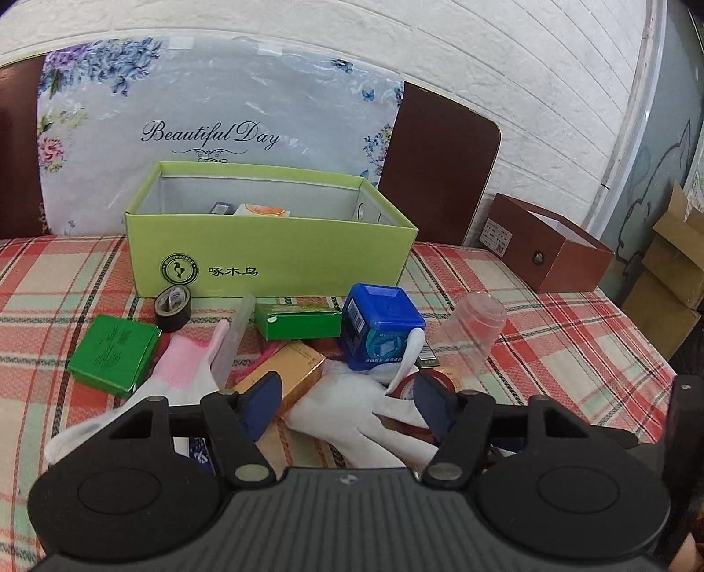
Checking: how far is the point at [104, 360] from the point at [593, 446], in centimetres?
27.4 centimetres
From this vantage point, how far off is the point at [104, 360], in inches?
7.5 inches
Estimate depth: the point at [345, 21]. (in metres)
0.313 metres
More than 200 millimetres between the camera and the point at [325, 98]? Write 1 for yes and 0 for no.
1
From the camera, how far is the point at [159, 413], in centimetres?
8.0 centimetres
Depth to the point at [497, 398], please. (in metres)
0.293 metres
